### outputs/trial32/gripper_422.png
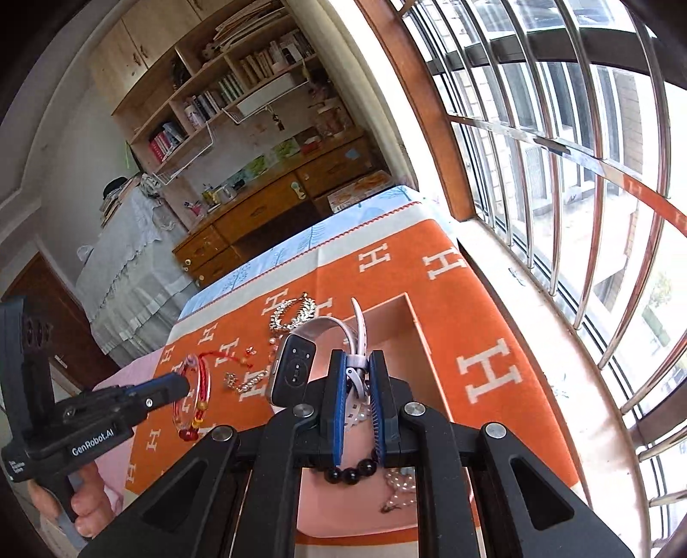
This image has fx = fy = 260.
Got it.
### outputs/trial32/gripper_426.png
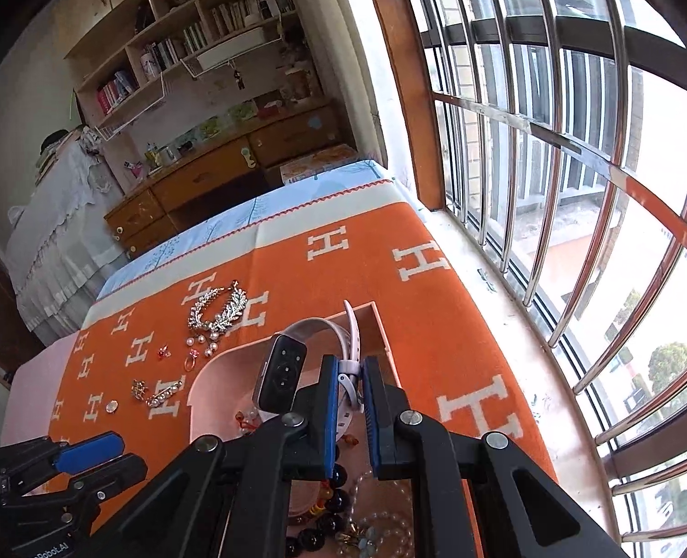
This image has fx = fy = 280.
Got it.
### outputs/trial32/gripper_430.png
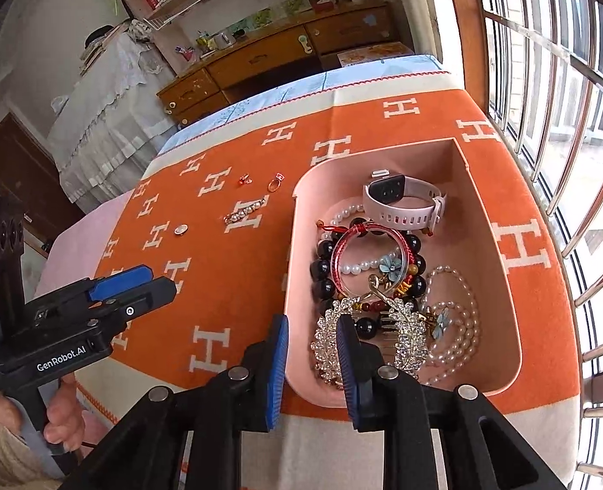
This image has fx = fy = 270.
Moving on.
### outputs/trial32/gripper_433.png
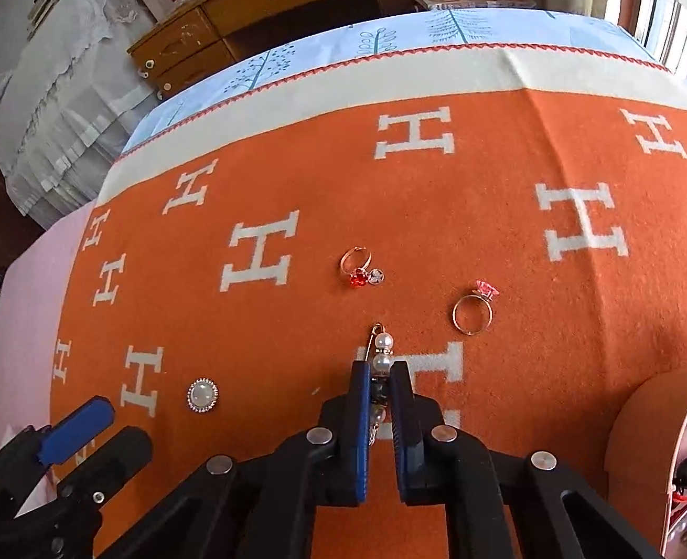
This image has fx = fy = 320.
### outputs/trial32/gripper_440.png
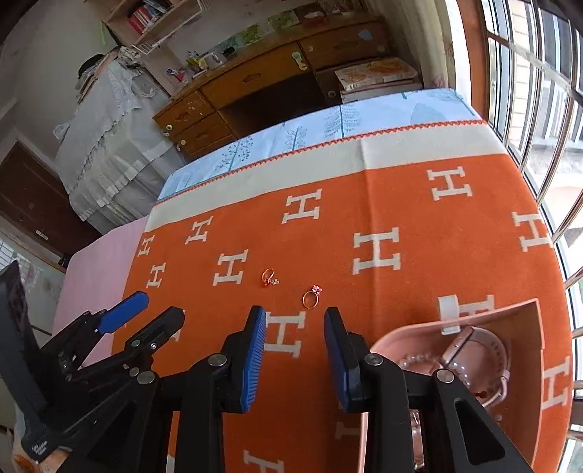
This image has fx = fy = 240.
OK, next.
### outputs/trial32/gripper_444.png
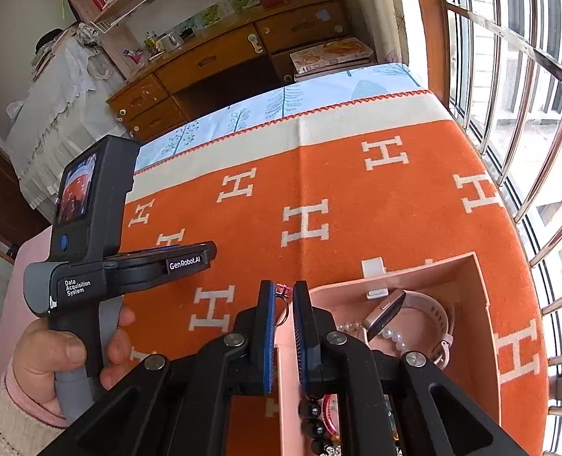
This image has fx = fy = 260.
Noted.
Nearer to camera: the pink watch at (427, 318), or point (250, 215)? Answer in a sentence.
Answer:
Depth-wise, of the pink watch at (427, 318) and point (250, 215), the nearer is the pink watch at (427, 318).
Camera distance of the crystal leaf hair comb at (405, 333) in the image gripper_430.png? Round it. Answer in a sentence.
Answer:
Looking through the camera, the crystal leaf hair comb at (405, 333) in the image gripper_430.png is about 14 centimeters away.
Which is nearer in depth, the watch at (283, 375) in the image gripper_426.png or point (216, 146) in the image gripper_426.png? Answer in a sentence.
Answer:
Of the two, the watch at (283, 375) in the image gripper_426.png and point (216, 146) in the image gripper_426.png, the one nearest the camera is the watch at (283, 375) in the image gripper_426.png.
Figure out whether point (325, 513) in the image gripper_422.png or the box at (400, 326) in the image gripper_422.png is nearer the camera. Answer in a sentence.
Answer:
Out of the box at (400, 326) in the image gripper_422.png and point (325, 513) in the image gripper_422.png, closest to the camera is point (325, 513) in the image gripper_422.png.
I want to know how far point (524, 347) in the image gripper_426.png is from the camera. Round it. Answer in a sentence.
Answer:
Relative to the camera, point (524, 347) in the image gripper_426.png sits at a depth of 48 centimeters.
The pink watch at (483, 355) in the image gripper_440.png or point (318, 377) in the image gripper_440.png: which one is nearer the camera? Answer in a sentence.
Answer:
Of the pink watch at (483, 355) in the image gripper_440.png and point (318, 377) in the image gripper_440.png, the lower depth value goes to the pink watch at (483, 355) in the image gripper_440.png.
